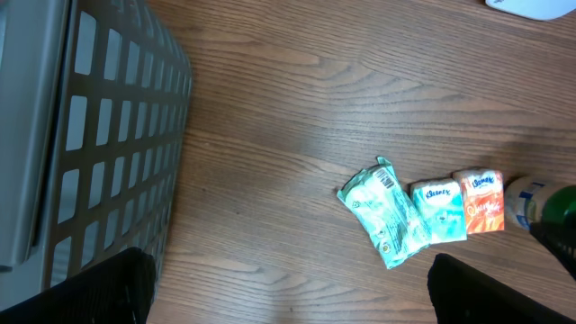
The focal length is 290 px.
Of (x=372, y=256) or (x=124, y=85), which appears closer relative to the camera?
(x=124, y=85)

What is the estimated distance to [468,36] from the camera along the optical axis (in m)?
0.35

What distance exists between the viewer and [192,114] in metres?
0.37

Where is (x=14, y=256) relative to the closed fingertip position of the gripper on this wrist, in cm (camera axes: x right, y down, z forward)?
(-9.4, -0.1, 0.5)

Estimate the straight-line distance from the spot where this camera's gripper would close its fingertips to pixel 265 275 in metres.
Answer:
0.33

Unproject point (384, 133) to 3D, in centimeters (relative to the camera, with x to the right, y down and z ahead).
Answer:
(12.0, -3.7, 37.0)

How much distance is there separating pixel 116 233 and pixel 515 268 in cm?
47.8

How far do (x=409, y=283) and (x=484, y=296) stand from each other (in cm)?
37.2

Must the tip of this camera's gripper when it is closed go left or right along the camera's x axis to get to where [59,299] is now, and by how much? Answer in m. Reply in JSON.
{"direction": "left", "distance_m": 0.048}

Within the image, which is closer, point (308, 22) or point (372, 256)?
point (308, 22)

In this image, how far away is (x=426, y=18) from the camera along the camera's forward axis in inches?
13.79

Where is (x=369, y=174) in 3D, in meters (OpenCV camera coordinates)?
(0.098, 0.013, 0.361)

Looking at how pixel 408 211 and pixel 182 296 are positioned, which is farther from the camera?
pixel 182 296

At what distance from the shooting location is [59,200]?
12.2 centimetres

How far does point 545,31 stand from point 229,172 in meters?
0.42

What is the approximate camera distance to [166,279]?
402mm

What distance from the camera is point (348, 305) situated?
404mm

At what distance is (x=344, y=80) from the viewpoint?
1.185ft

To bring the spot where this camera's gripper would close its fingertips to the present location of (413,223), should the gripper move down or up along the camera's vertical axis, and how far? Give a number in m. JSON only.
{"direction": "down", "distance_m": 0.038}

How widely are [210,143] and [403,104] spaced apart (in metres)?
0.25

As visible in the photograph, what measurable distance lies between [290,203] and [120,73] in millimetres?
262

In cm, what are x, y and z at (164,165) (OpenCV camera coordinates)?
(-12.4, 0.2, 28.9)

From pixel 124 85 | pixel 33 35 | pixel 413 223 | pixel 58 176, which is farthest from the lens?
pixel 413 223

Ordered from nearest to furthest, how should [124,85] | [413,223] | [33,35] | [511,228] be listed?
[33,35] → [124,85] → [413,223] → [511,228]

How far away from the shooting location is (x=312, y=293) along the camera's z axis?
40.2 cm

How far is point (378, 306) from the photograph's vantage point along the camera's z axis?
1.323ft

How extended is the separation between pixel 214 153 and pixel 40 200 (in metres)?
0.27
